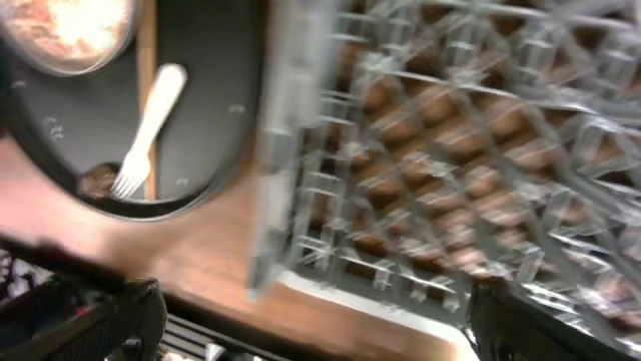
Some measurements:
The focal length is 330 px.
- left or right: which way does the dishwasher rack at [451, 146] go to reach the bowl at [70, 49]?
1) right
2) left
- 2)
- Which vertical direction in the image takes the gripper away from the bowl at [70, 49], down or up?
1) down
2) up
- 1)
